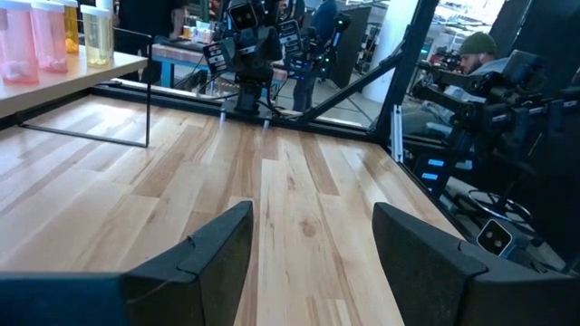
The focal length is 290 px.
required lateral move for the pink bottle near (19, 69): Left.
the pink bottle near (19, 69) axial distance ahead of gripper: 6 inches.
